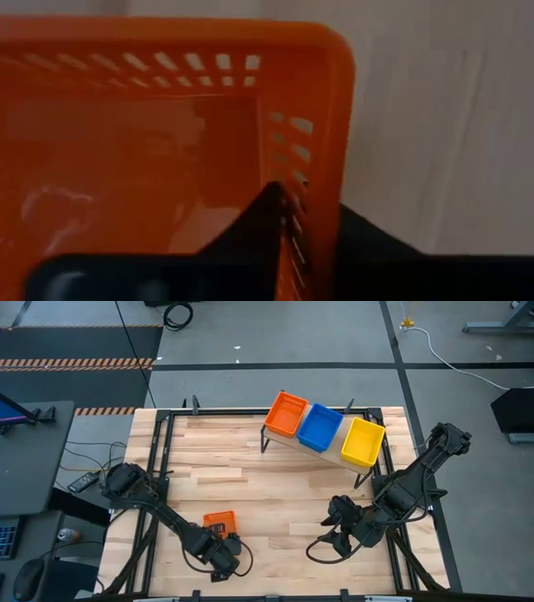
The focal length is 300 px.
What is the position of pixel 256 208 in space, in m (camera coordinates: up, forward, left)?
(-0.016, 0.082, 0.003)

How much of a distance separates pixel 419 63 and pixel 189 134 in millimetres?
95

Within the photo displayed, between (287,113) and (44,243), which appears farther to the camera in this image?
(44,243)

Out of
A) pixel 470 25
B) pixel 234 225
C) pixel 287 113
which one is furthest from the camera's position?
pixel 470 25

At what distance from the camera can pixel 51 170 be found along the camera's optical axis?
114 millimetres

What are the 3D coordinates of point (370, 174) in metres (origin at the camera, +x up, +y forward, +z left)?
(-0.010, 0.125, -0.043)

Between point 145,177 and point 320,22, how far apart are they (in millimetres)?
89

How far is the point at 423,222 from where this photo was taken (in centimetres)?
13.2

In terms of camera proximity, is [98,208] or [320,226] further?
[98,208]

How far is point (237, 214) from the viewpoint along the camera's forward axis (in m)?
0.124

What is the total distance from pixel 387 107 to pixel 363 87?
13 millimetres

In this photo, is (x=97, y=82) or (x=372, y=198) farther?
(x=372, y=198)

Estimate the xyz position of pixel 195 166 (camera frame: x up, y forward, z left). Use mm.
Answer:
(-6, 119, 28)

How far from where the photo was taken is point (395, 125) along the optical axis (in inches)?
4.81

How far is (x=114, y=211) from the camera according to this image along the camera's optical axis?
4.71 inches

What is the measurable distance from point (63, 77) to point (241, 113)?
0.201 ft

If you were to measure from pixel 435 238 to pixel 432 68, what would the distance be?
0.242 feet

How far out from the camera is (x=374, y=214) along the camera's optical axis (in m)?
0.129

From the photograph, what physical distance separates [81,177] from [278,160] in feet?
0.250

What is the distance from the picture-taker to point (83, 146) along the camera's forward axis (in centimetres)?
11.3

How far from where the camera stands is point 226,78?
10.0 centimetres

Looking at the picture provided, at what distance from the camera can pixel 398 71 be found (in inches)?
4.65

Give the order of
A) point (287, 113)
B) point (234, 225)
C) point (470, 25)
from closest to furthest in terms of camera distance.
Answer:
point (234, 225), point (287, 113), point (470, 25)
